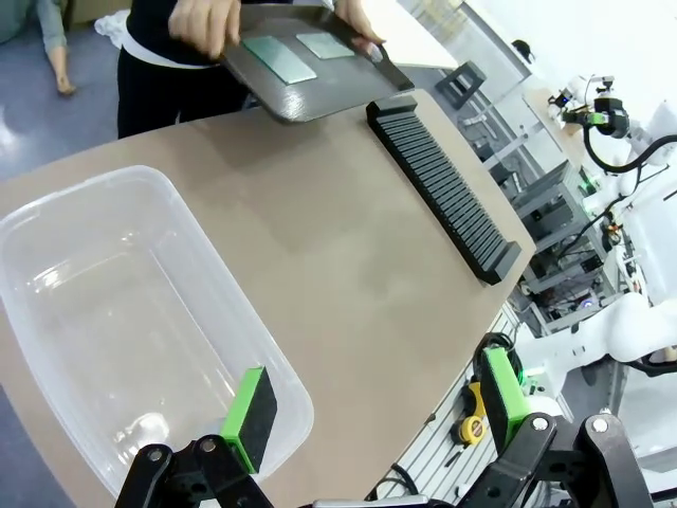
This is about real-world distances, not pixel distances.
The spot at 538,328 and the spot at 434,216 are 244.2 cm apart.
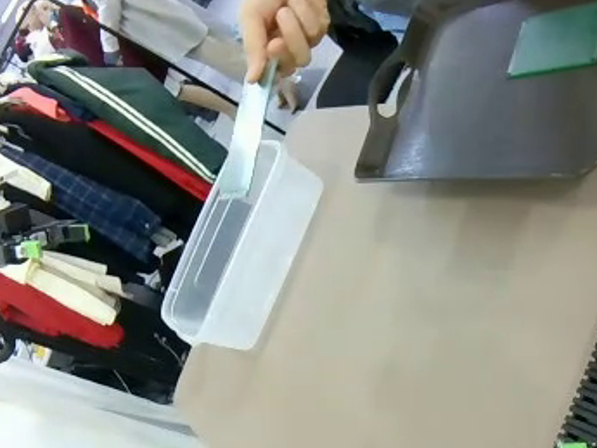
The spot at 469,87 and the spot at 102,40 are 294.0 cm apart.
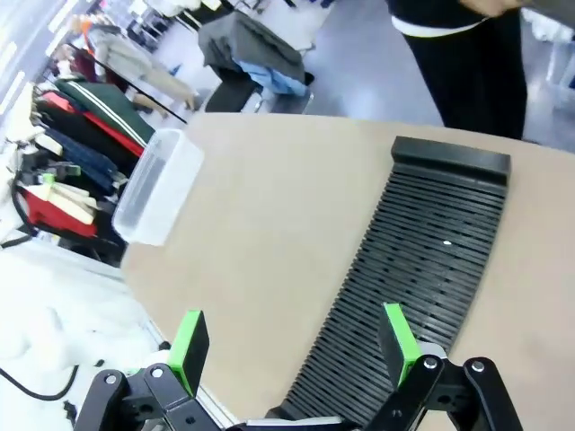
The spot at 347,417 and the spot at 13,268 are 195.5 cm apart.
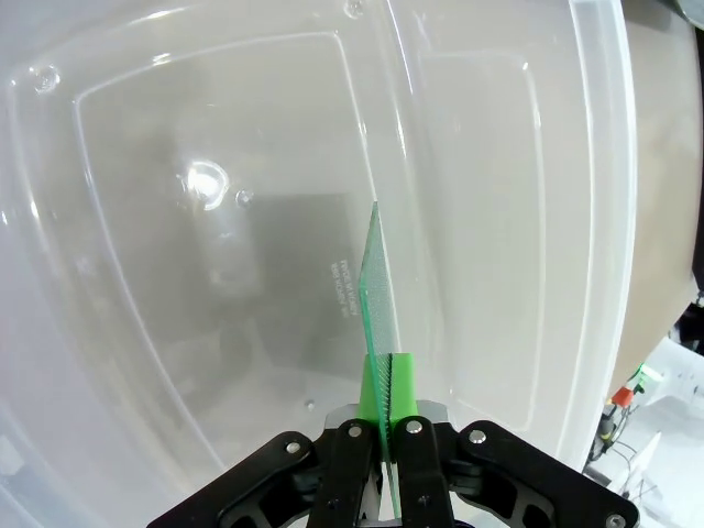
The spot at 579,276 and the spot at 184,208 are 16.1 cm apart.
